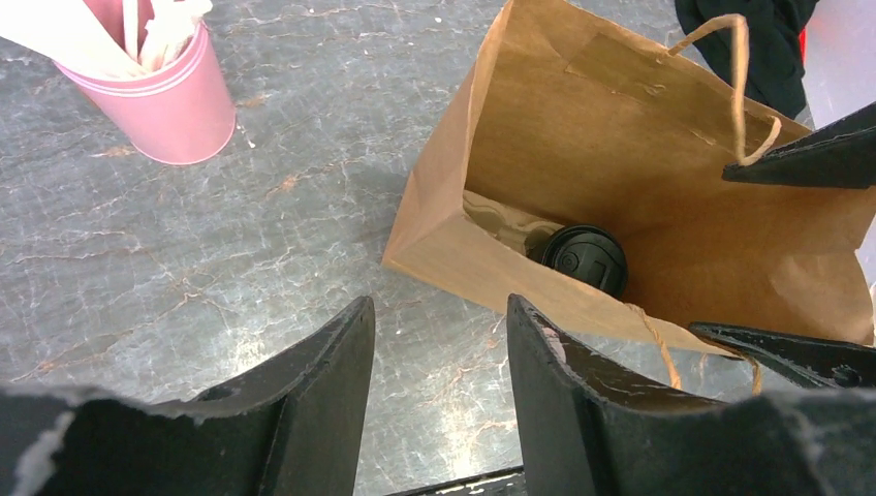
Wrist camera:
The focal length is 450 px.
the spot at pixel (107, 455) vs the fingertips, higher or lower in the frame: Lower
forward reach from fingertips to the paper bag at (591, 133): 8.0 in
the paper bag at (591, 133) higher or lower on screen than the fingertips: Higher
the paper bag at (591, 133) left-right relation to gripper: Right
